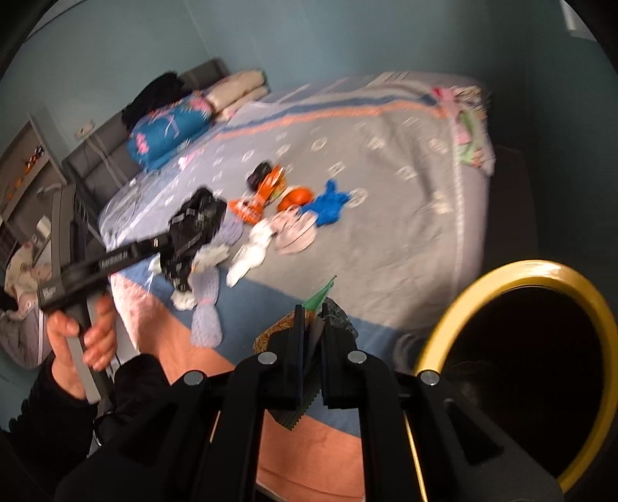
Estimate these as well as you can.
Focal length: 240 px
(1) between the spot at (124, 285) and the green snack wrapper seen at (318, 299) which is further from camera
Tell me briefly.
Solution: I'd go with the spot at (124, 285).
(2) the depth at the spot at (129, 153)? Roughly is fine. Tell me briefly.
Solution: Its depth is about 56 inches.
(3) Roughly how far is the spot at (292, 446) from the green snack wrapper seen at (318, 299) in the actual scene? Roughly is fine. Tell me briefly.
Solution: Roughly 8 inches.
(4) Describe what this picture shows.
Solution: A black gripper holds a crumpled wrapper over a bed scattered with socks and crumpled plastic items, while a person's hand grips another device on the left and a round, dark container with a golden rim sits on the right.
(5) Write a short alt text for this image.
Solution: Handheld grippers picking up small clutter from a bed with a patterned grey, blue and orange cover.
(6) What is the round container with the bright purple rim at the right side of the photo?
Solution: The rim of the round, dark-inside container on the right is yellow or gold, not purple.
